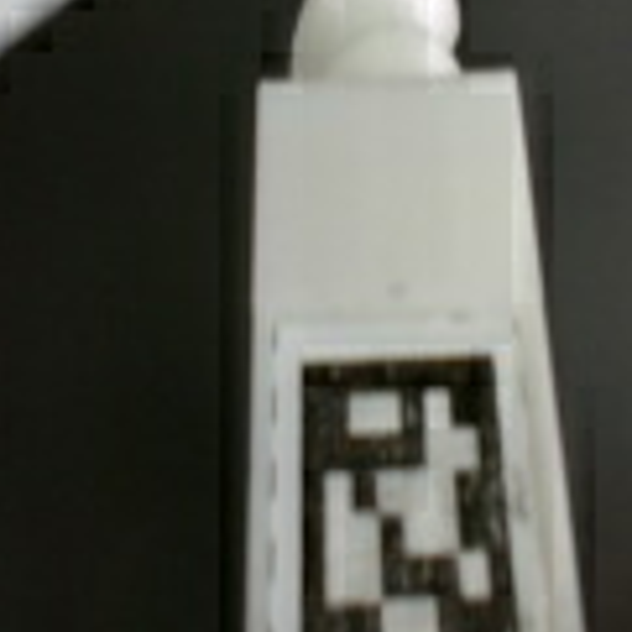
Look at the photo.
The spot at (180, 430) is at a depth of seventeen centimetres.
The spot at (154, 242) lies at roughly eighteen centimetres from the camera.
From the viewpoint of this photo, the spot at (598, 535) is seventeen centimetres away.
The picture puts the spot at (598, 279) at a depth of eighteen centimetres.
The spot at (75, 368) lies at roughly seventeen centimetres from the camera.
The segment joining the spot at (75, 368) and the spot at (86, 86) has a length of three centimetres.
